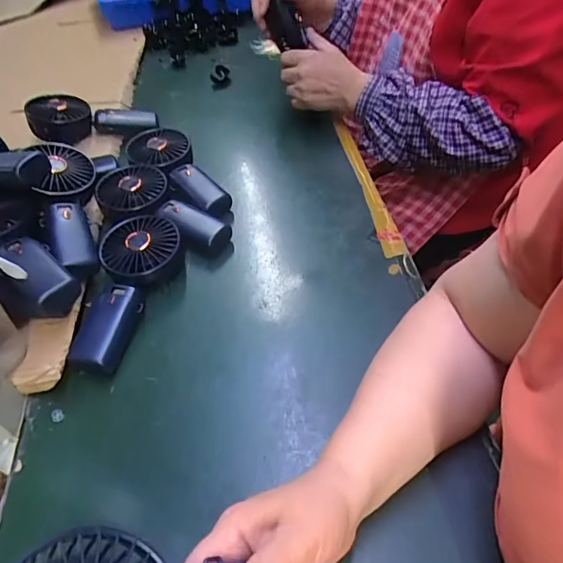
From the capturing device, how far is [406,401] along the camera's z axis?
1.066 feet

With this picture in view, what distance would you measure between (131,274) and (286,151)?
13.62 inches

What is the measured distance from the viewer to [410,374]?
1.102 ft

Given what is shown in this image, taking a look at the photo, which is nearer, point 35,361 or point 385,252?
point 35,361

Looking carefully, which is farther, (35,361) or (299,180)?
(299,180)

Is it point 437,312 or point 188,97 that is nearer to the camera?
point 437,312

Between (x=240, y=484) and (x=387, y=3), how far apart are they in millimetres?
803

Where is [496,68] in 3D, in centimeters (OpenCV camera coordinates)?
(26.8, -26.5, 57.3)

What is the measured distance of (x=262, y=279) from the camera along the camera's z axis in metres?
0.517

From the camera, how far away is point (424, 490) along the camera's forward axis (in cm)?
34.8

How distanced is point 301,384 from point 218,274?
172 millimetres

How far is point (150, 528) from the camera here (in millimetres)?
352

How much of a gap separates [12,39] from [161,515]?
0.945 meters

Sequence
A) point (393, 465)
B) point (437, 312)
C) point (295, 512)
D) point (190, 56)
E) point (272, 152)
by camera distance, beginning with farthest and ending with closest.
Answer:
point (190, 56) > point (272, 152) > point (437, 312) > point (393, 465) > point (295, 512)

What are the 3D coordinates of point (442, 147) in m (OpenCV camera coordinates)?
(0.220, -0.183, 0.628)

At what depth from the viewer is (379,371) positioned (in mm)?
352

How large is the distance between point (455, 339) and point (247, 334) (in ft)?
0.680

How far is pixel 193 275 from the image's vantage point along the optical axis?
52.1cm

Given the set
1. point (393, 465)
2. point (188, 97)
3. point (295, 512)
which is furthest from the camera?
point (188, 97)

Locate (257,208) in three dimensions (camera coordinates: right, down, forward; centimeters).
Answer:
(-3.1, -9.6, 60.3)

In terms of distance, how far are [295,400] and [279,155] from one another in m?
0.428

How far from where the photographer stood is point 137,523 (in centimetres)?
35.4

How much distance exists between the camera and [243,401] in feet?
1.359
